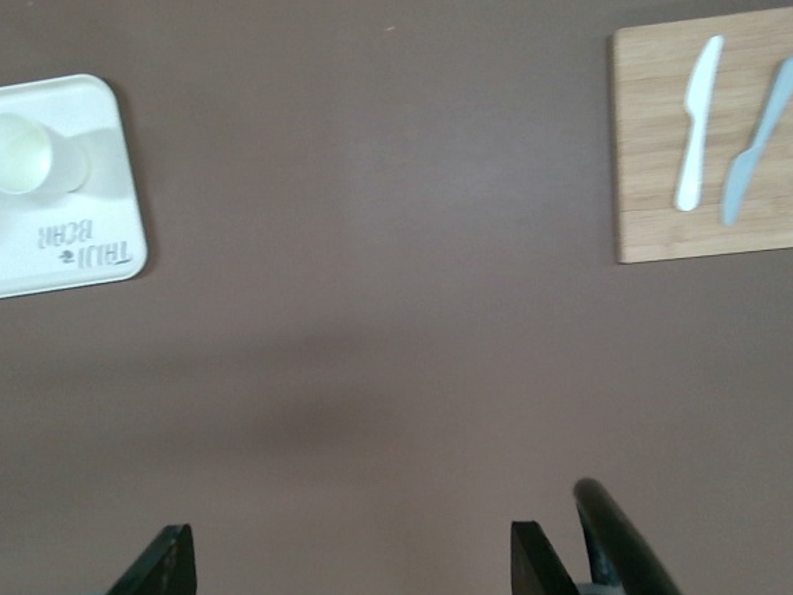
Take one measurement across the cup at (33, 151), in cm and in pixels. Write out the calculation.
True size ≈ 7.4 cm
Edges: (33, 121), (33, 192)
Size in pixels = 192 − 121 = 71 px
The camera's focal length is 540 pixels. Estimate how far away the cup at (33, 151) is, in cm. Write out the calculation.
Depth = focal length × true size / size in pixels = 540 × 7.4 / 71 = 56.3 cm
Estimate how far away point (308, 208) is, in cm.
59.1
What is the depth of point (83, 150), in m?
0.588
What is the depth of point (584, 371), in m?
0.611
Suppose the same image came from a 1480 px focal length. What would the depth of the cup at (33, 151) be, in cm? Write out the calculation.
Depth = focal length × true size / size in pixels = 1480 × 7.4 / 71 = 154.3 cm
